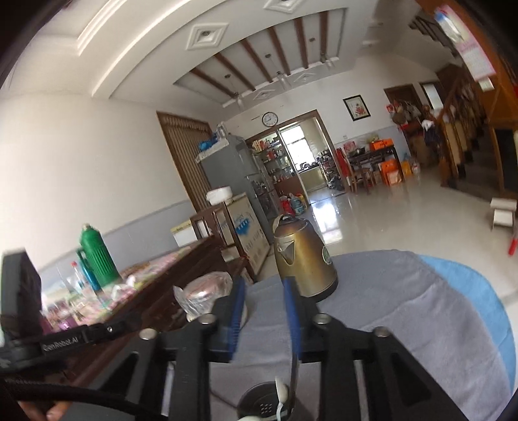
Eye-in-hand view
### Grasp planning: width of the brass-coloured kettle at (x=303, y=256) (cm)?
13.3 cm

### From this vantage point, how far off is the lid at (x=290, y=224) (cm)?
48.8 cm

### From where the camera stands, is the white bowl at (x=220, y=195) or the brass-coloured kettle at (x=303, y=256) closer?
The brass-coloured kettle

